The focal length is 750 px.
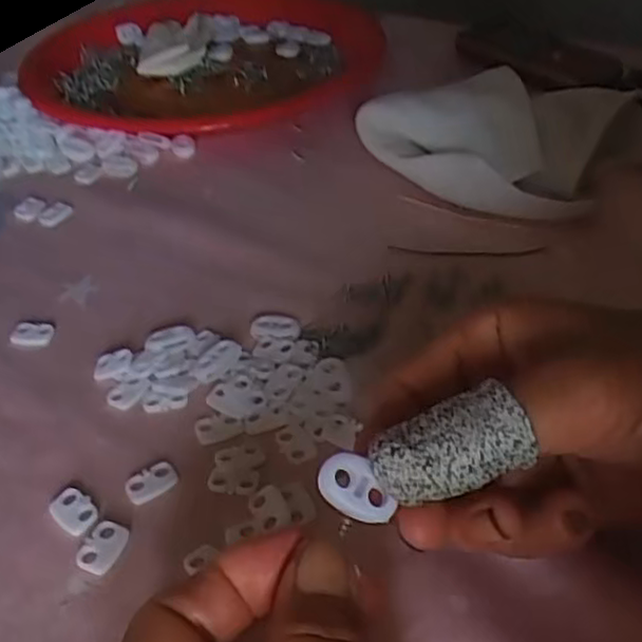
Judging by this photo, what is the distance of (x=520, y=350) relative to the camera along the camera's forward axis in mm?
218

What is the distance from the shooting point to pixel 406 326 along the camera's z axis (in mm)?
336

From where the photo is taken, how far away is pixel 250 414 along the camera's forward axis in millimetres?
296

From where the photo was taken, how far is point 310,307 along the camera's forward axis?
1.136 ft

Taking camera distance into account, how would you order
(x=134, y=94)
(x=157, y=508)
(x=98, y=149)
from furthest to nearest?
(x=134, y=94) > (x=98, y=149) > (x=157, y=508)

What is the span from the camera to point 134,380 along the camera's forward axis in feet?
1.032

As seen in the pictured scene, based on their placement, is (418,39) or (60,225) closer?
(60,225)

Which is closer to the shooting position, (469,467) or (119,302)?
(469,467)

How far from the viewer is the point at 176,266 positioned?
0.371 metres

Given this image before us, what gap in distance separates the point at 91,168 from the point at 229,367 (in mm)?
204

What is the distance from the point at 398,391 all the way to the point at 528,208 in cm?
19.2

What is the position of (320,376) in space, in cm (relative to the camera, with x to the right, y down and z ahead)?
(0.0, 2.3, 30.7)

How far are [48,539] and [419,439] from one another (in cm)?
14.4

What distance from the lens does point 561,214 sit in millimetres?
379

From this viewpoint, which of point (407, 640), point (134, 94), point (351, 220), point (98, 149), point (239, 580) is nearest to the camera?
point (239, 580)

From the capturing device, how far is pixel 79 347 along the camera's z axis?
13.22 inches

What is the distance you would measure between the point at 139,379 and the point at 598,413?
0.630 feet

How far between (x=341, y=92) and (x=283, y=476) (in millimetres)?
308

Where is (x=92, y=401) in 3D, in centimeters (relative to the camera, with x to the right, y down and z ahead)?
(-9.4, 3.3, 31.1)

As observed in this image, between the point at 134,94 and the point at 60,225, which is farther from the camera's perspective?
the point at 134,94

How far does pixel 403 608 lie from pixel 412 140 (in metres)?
0.262

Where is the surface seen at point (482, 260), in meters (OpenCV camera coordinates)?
(0.080, -0.030, 0.370)

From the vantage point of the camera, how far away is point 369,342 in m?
0.328
